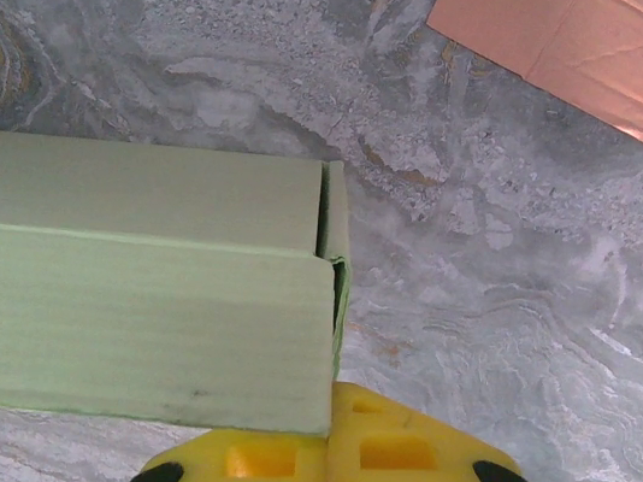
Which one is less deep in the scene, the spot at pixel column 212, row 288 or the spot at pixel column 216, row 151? spot at pixel column 212, row 288
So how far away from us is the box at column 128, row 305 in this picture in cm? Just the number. 8.0
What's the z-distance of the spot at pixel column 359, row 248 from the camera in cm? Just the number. 20.4
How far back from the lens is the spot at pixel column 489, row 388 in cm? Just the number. 22.4
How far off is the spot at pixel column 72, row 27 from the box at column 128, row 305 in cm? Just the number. 15.1
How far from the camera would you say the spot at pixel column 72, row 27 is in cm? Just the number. 17.9
